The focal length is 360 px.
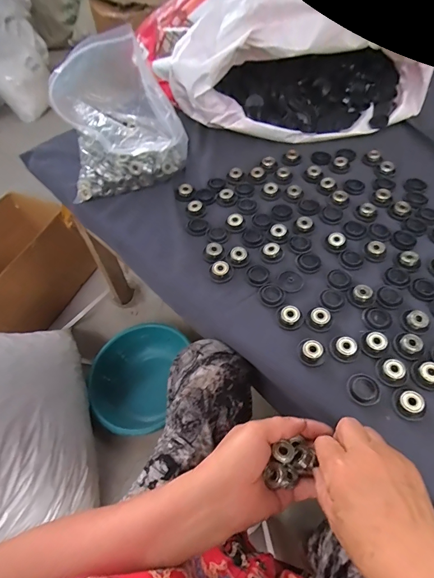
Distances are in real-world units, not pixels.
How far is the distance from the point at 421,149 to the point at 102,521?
69.7cm

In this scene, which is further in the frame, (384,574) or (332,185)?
(332,185)

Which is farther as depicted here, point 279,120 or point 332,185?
point 279,120

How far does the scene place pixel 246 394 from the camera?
1.583 ft

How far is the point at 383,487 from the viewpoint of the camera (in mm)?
250

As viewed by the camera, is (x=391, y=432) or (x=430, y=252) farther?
(x=430, y=252)

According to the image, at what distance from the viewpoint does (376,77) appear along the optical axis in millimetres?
707

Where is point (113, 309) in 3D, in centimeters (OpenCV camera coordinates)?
(-30.7, 6.1, 105.6)

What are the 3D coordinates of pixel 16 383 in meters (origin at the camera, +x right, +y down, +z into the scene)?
(-0.341, 0.161, 0.604)

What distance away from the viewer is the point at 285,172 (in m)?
0.59

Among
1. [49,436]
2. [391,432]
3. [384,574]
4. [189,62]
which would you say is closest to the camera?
[384,574]

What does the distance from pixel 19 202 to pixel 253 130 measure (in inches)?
31.54

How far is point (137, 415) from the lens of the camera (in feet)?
2.85

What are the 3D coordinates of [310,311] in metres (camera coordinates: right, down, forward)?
(0.115, 0.027, 0.436)

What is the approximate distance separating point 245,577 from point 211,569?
0.105 feet

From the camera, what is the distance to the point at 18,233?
1.14 metres

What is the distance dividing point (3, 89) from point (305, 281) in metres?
2.17

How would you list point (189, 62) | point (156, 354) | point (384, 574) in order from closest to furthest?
point (384, 574), point (189, 62), point (156, 354)

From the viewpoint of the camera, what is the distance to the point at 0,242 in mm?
1094

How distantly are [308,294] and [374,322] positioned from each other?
8.4 cm

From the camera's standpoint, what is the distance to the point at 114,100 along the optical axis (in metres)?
0.62

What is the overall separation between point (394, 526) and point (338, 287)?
27.9cm

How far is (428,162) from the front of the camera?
594 millimetres
